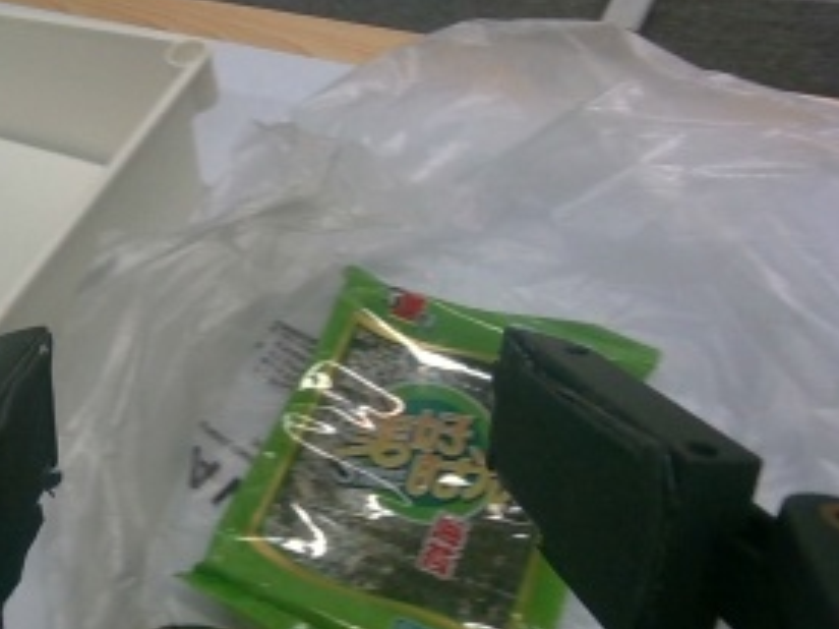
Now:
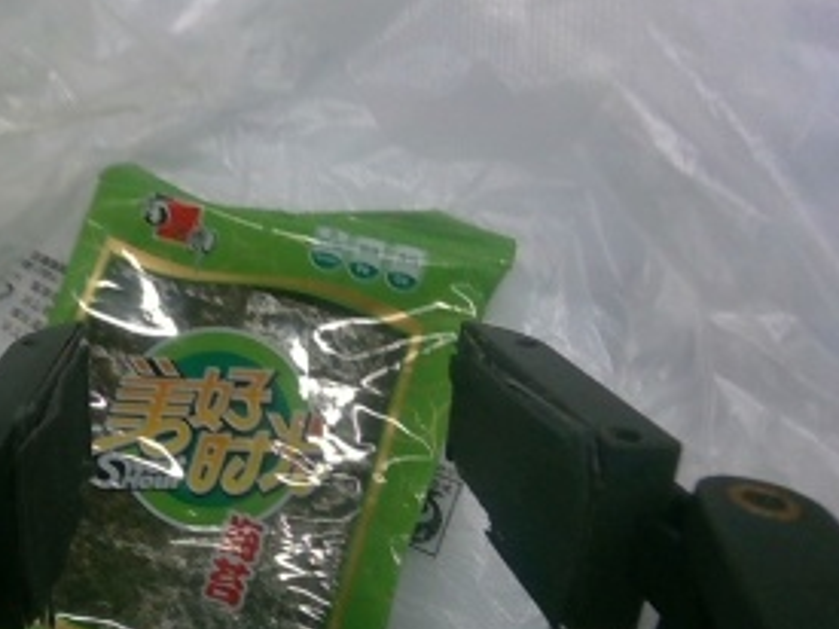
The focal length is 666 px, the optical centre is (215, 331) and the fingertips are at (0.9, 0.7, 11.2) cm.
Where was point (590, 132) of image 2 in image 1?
[723, 278]
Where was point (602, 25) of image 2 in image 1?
[734, 209]
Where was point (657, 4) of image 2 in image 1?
[774, 199]
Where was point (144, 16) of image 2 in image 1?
[392, 169]
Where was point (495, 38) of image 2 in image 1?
[659, 208]
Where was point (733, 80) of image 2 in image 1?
[829, 253]
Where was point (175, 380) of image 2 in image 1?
[399, 415]
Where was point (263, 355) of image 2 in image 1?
[467, 405]
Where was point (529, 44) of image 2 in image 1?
[683, 214]
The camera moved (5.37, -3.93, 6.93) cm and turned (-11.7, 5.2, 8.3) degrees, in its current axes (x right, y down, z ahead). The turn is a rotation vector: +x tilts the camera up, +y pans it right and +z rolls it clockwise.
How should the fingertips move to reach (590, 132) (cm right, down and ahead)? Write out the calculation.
In image 1: (723, 278)
Lens distortion: small
Without the rotation = (723, 278) rotated by (11.7, -5.2, -8.3) degrees = (632, 76)
Parallax in y = 76 - 132 = -56 px
Pixels from centre = 76 - 331 = -255 px
Depth = (focal length * move down - pixels from centre * move ahead) / parallax = (666 * (-3.93) - (-255) * 6.93) / (-56) = (-2617.38 - (-1767.15)) / (-56) = -850.23 / (-56) = 15.2 cm
Right of the camera = (x - centre x) * depth / focal length = (590 - 215) * 15.2 / 666 = 8.6 cm
Down from the camera = (y - centre y) * depth / focal length = (132 - 331) * 15.2 / 666 = -4.5 cm
From the fingertips = (right, down, depth) - fingertips = (8.6, -4.5, 15.2) - (0.9, 0.7, 11.2) = (7.7, -5.2, 4.0) cm
Between the fingers? no
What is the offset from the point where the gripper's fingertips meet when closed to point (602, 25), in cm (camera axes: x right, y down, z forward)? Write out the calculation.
In image 1: (734, 209)
Lens distortion: too large to triangulate
Depth: about 13.7 cm
Right of the camera: about 8.1 cm
Down from the camera: about -6.4 cm
From the fingertips = (right, down, depth) - fingertips = (8.1, -6.4, 13.7) - (0.9, 0.7, 11.2) = (7.2, -7.1, 2.5) cm
Between the fingers? no
